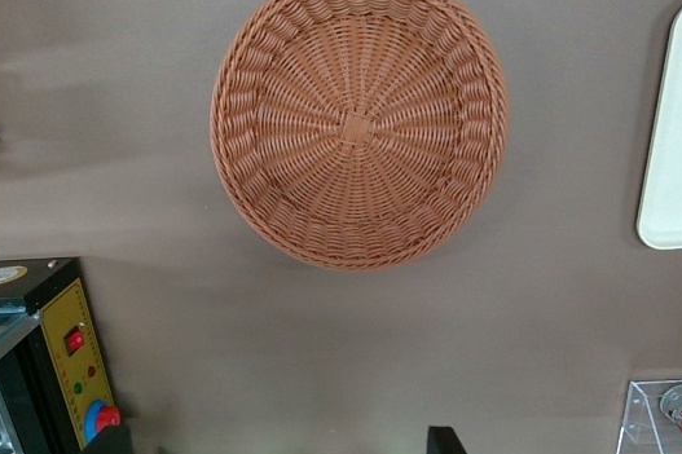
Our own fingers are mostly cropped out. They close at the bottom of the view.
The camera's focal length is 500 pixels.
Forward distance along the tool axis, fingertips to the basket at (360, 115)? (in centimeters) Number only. 40.0
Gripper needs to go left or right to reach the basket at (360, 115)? right
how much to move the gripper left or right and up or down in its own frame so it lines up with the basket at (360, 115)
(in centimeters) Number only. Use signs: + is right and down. 5.7, -15.5
